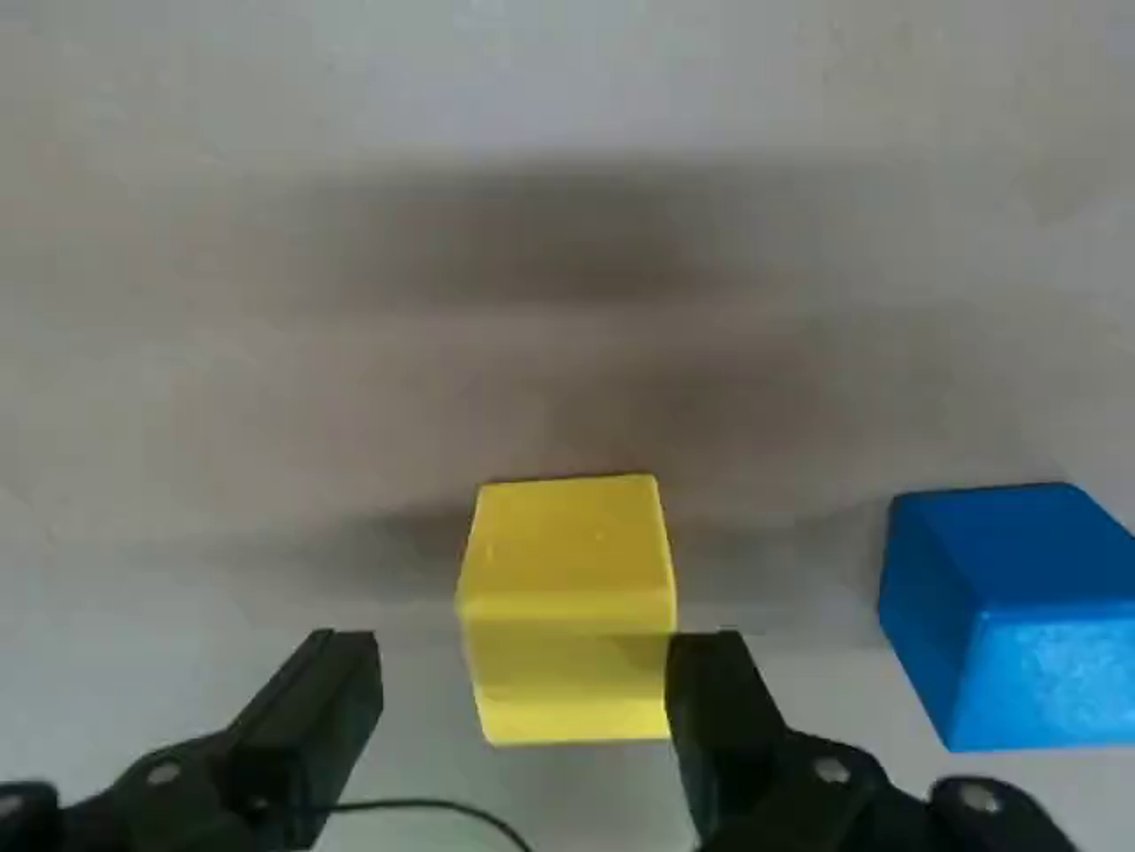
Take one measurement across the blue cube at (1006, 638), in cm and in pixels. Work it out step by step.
Real span ≈ 6.7 cm
Opposite edges: (1006, 487), (1006, 749)
Span in the image = 749 − 487 = 262 px
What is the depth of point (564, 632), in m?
0.15
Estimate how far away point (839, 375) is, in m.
0.18
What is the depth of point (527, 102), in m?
0.15
